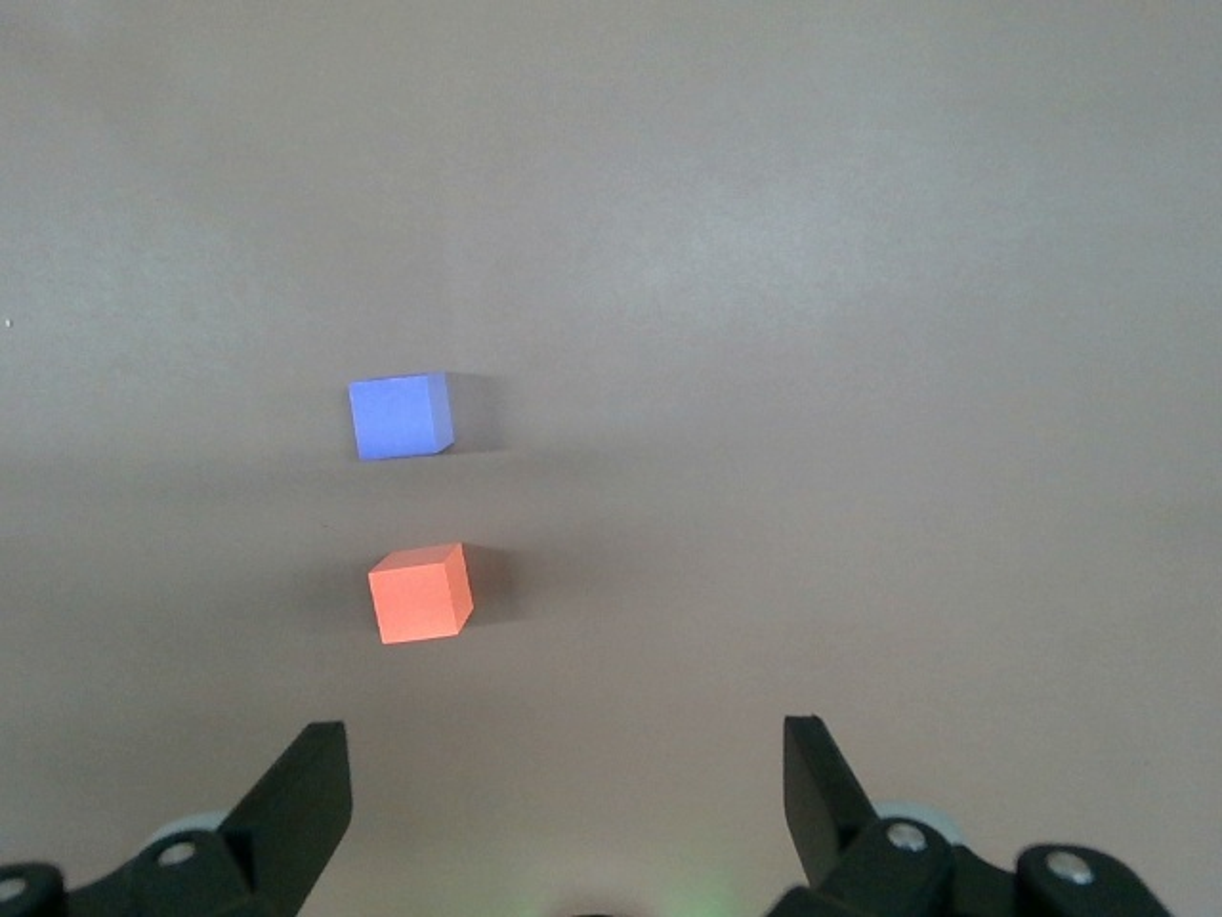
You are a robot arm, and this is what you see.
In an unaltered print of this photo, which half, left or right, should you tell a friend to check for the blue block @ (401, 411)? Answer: Left.
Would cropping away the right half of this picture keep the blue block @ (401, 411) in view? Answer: Yes.
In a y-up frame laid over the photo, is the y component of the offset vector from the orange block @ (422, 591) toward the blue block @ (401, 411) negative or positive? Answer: Positive.
